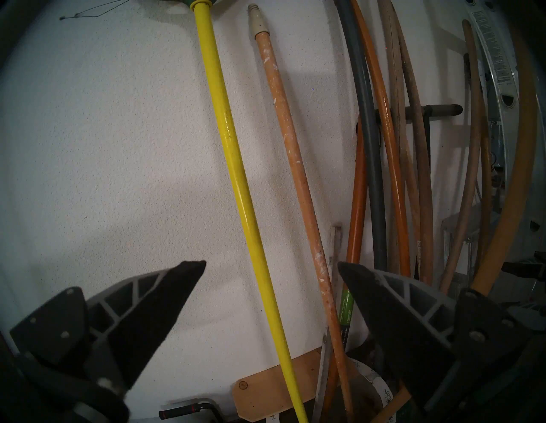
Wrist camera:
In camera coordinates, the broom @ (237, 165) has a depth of 29 cm.
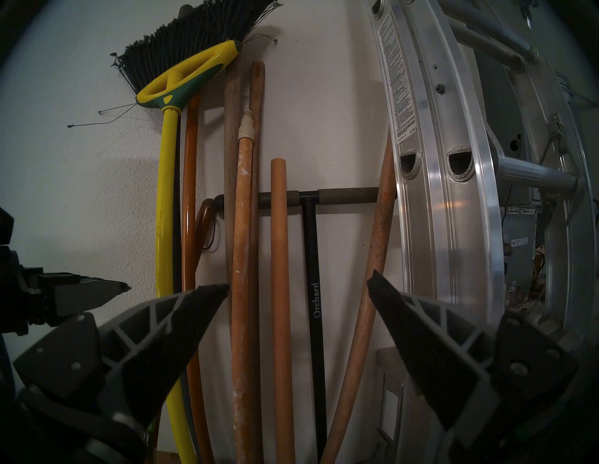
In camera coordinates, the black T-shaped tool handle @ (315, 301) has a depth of 51 cm.
